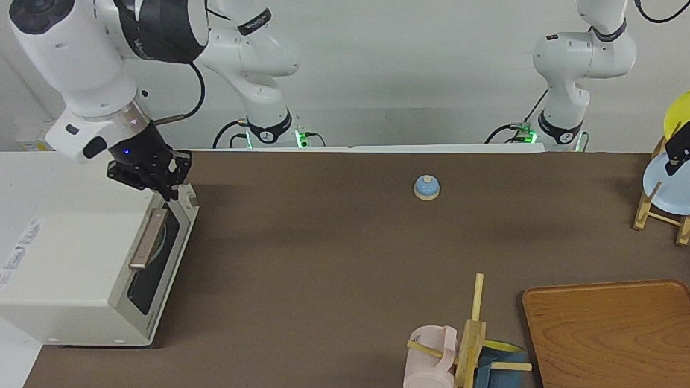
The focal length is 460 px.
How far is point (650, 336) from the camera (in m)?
0.941
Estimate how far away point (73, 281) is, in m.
0.760
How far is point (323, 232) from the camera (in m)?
1.083
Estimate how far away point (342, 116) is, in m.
1.919
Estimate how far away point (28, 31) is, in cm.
49.3
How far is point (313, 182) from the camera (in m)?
1.177
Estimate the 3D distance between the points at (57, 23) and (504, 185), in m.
0.929
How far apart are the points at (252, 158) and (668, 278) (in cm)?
106.1
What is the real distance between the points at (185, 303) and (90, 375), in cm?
20.6
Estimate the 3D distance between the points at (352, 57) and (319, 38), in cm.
13.3
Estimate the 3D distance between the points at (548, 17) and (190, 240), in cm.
136.7
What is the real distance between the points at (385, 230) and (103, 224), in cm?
56.2
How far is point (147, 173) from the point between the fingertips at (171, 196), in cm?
8.1
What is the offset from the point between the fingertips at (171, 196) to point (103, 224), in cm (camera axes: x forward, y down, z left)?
2.7, 4.9, 13.8
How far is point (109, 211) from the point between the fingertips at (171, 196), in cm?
15.0
